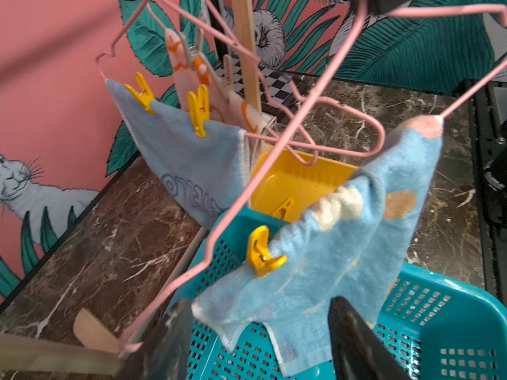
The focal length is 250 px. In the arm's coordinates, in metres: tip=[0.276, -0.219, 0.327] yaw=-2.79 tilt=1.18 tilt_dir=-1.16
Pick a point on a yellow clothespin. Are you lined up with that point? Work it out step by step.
Yellow clothespin: at (260, 259)
Where the gripper would land, going straight down: (288, 368)
Offset right in the picture ≈ -0.007 m
Offset up in the picture ≈ 0.042 m
Picture right, in the arm's axes = (cos(yaw), sin(yaw)) = (cos(-2.79), sin(-2.79)) = (-0.939, -0.344)
Picture up, in the arm's axes = (-sin(yaw), cos(yaw)) = (0.344, -0.939)
Move = offset right · picture right + offset up · picture up = -0.007 · (-0.939, -0.344) + 0.042 · (0.344, -0.939) = (0.021, -0.037) m
Goal = tip + move = (0.276, -0.219) + (0.021, -0.037) = (0.297, -0.256) m
Distance to move = √(0.021² + (-0.037)²) = 0.043 m
Lined up (within 0.02 m)? 0.043 ≥ 0.02, so no
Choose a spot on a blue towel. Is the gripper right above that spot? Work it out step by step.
Blue towel: at (345, 245)
Where the gripper would land, going straight down: (288, 368)
Offset right in the picture ≈ 0.061 m
Offset up in the picture ≈ 0.065 m
Picture right, in the arm's axes = (cos(yaw), sin(yaw)) = (cos(-2.79), sin(-2.79)) = (-0.939, -0.344)
Picture up, in the arm's axes = (-sin(yaw), cos(yaw)) = (0.344, -0.939)
Move = offset right · picture right + offset up · picture up = 0.061 · (-0.939, -0.344) + 0.065 · (0.344, -0.939) = (-0.035, -0.082) m
Goal = tip + move = (0.276, -0.219) + (-0.035, -0.082) = (0.241, -0.301) m
Distance to move = √((-0.035)² + (-0.082)²) = 0.089 m
Lined up (within 0.02 m)? 0.089 ≥ 0.02, so no
